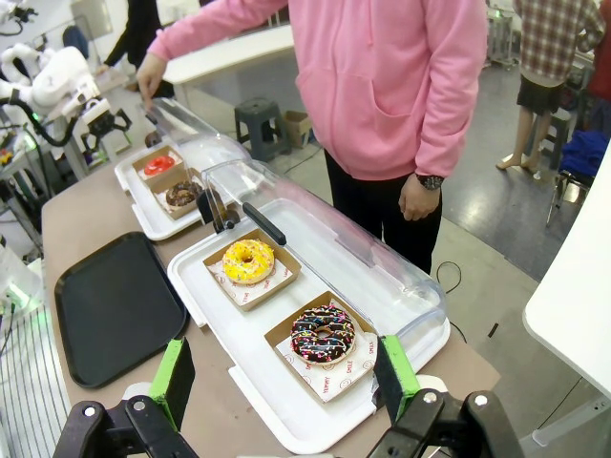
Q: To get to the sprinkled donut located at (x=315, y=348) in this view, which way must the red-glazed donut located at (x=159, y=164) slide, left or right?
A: right
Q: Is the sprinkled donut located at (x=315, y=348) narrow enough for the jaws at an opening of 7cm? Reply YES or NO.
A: NO
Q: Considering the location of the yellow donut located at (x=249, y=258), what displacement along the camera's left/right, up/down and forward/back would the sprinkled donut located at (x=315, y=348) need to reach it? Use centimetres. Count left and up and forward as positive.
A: 11.5, 12.3, 14.8
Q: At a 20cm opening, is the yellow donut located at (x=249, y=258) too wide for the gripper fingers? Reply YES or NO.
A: NO
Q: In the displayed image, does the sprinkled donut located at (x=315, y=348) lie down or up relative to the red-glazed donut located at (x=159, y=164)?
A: down
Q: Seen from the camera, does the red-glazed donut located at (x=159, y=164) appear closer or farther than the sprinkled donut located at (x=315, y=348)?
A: farther
